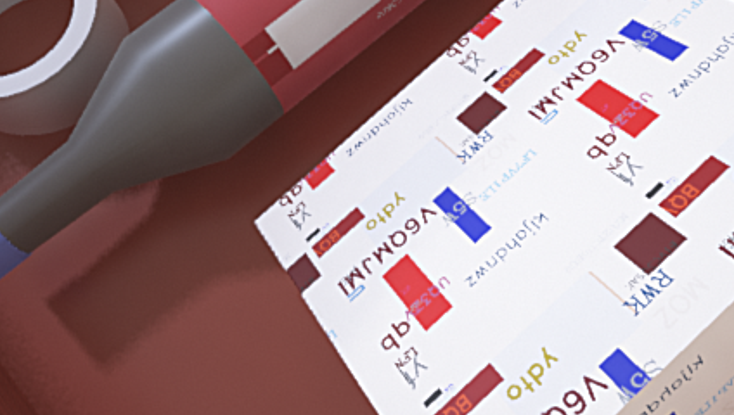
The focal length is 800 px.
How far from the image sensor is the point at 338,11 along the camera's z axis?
1.267ft

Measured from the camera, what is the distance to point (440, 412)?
0.250 m

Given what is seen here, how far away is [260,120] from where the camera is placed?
15.63 inches

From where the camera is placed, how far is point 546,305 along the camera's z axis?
0.251m

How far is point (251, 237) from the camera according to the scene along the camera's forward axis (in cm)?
42.4

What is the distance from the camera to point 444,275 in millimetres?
279

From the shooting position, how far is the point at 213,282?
1.374 ft

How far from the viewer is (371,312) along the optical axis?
288mm

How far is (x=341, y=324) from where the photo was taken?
292 mm
